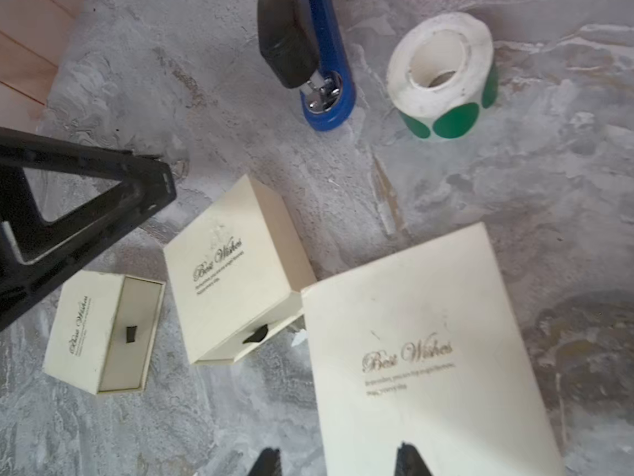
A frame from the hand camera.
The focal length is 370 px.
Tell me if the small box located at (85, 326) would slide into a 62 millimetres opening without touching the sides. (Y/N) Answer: N
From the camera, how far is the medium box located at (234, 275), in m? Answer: Roughly 0.216 metres
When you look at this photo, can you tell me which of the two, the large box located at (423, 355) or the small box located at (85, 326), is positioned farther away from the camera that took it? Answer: The small box
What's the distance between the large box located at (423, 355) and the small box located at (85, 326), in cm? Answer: Roughly 25.5 centimetres
